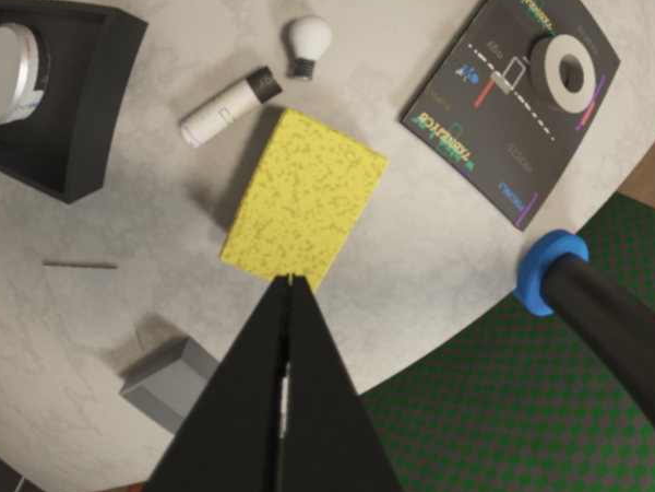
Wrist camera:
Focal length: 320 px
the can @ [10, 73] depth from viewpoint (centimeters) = 12.8
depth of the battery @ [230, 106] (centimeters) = 18.0
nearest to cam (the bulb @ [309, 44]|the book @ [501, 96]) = bulb
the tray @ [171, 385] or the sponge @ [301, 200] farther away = tray
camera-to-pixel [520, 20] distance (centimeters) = 17.2
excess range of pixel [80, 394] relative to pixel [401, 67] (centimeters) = 11.0
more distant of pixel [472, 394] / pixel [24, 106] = pixel [472, 394]
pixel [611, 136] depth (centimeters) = 22.6
